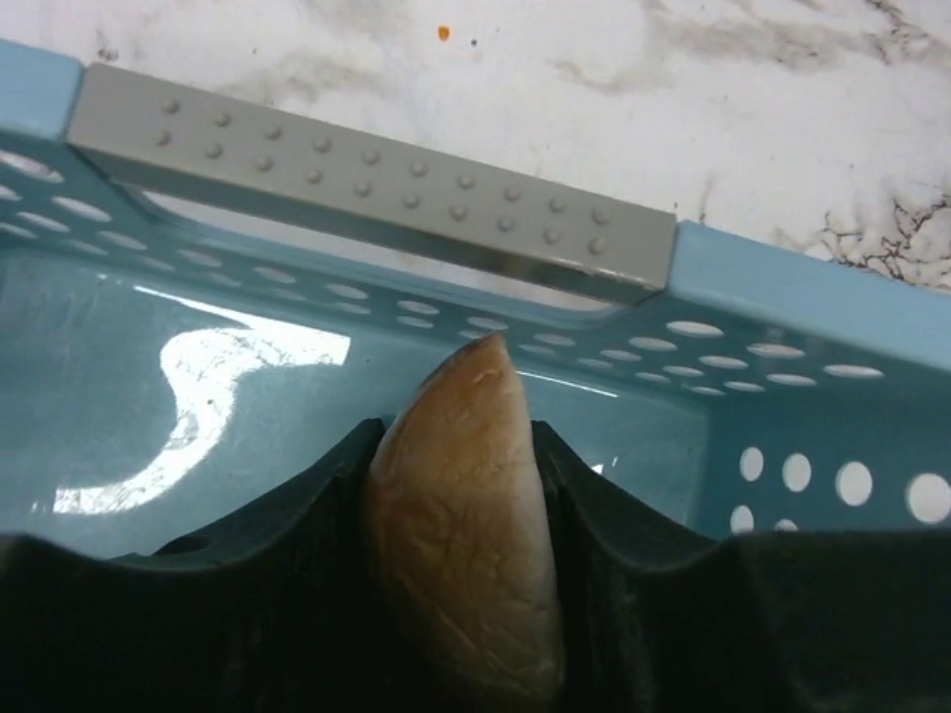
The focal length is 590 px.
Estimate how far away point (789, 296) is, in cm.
8.6
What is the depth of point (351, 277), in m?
0.114
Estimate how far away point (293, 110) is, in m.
0.157
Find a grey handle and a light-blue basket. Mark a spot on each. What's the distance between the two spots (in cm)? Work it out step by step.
Grey handle: pixel (164, 137), depth ≈ 7.6 cm
Light-blue basket: pixel (758, 386), depth ≈ 13.3 cm
Gap in the image plane ≈ 11.1 cm
Depth gap = 13.3 - 7.6 = 5.7 cm
Total distance = sqrt(gap in the image plane^2 + depth gap^2) = sqrt(11.1^2 + 5.7^2) = 12.5 cm
